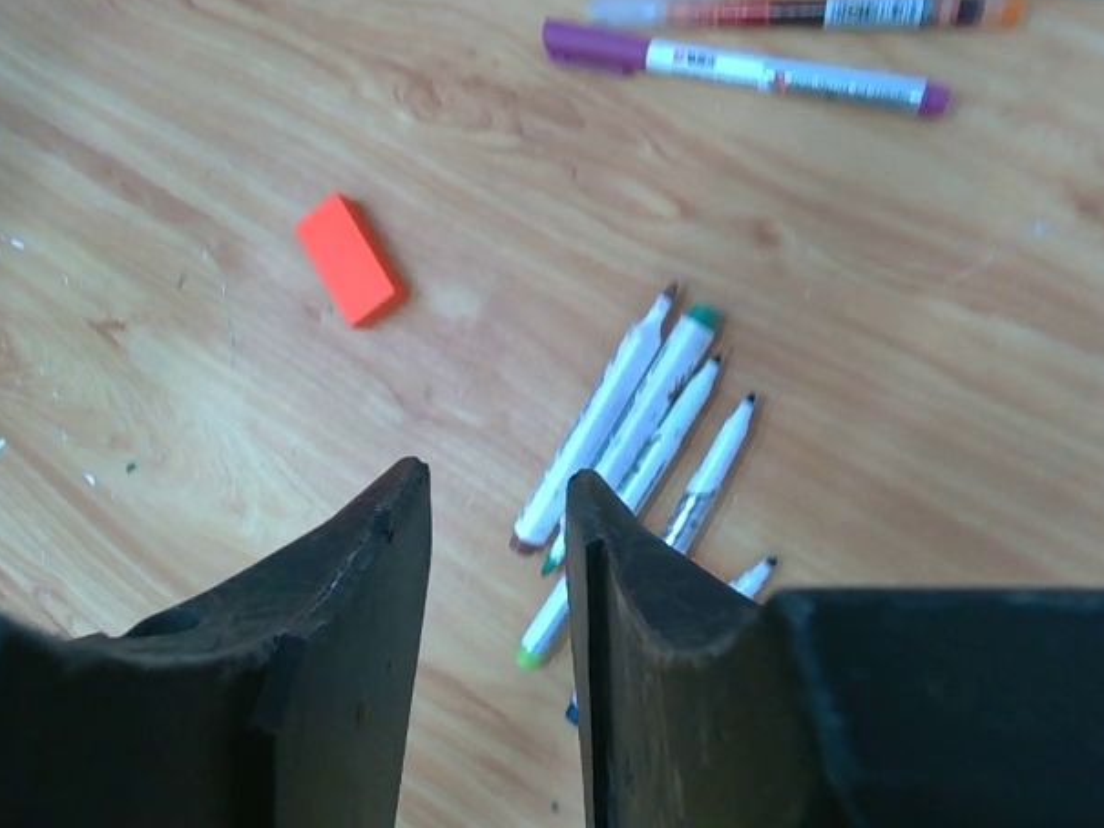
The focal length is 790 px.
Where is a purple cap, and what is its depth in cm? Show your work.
Location: (581, 44)
Edges: (544, 38), (645, 58)
Size in pixels = sqrt((645 - 544)**2 + (58 - 38)**2) = 103 px
Real size ~ 3.9 cm
Depth = focal length * real size / size in pixels = 790 * 3.9 / 103 = 29.9 cm
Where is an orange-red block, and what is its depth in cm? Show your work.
Location: (360, 276)
Edges: (322, 278), (378, 244)
Size in pixels = sqrt((378 - 322)**2 + (278 - 244)**2) = 66 px
Real size ~ 2.7 cm
Depth = focal length * real size / size in pixels = 790 * 2.7 / 66 = 32.3 cm
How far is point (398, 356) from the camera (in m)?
0.315
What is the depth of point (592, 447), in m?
0.279
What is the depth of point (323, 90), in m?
0.331
